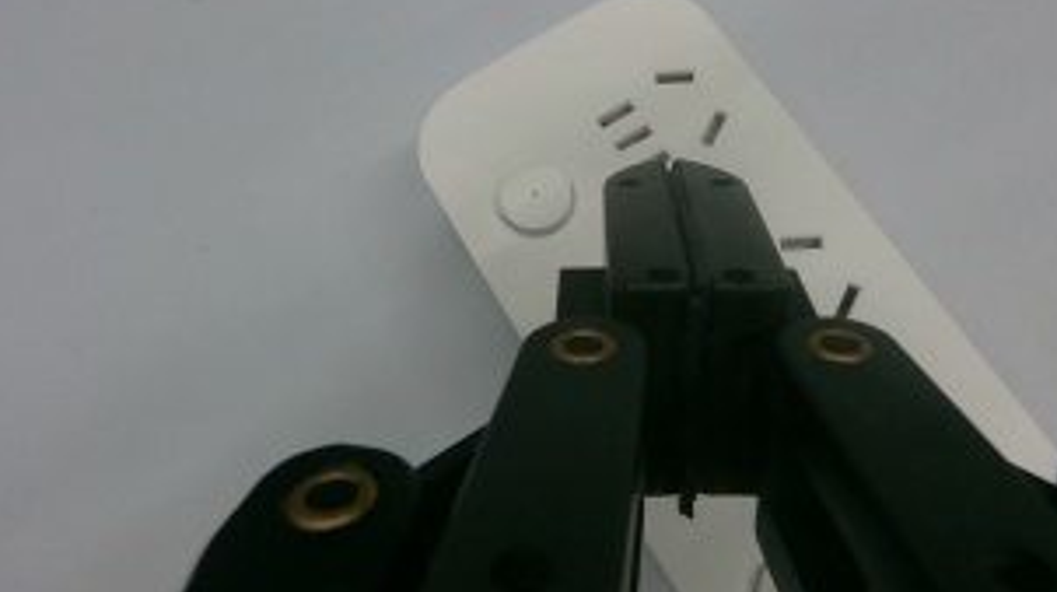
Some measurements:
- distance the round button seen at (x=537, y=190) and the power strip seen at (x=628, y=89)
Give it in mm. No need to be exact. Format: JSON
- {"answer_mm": 28}
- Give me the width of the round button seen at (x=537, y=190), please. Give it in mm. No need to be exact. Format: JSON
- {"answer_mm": 14}
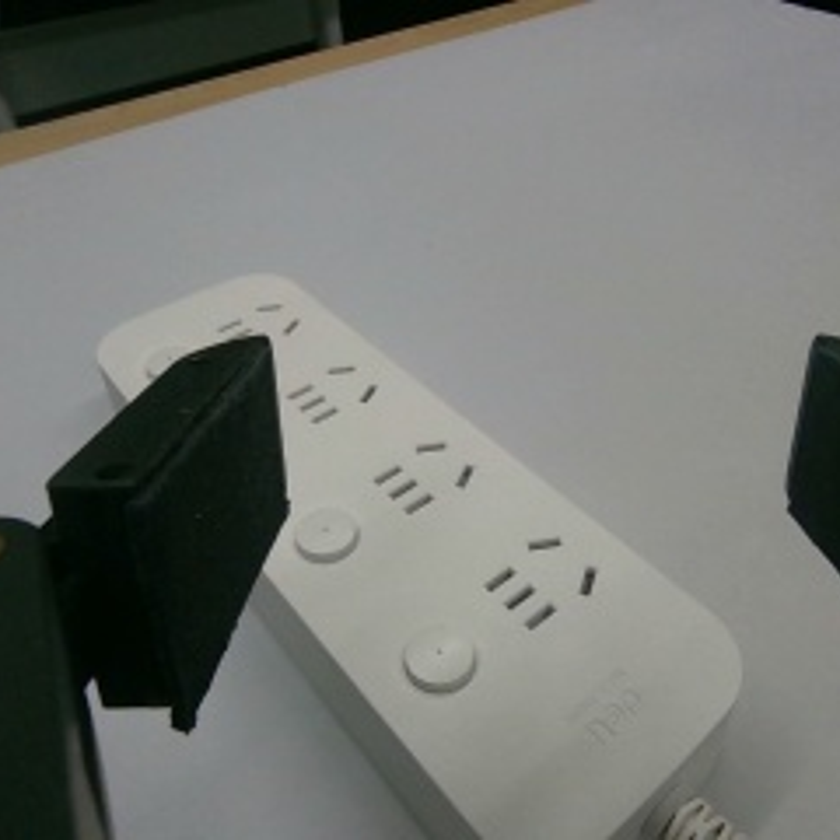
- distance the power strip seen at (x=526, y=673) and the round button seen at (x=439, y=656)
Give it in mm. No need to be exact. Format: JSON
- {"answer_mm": 18}
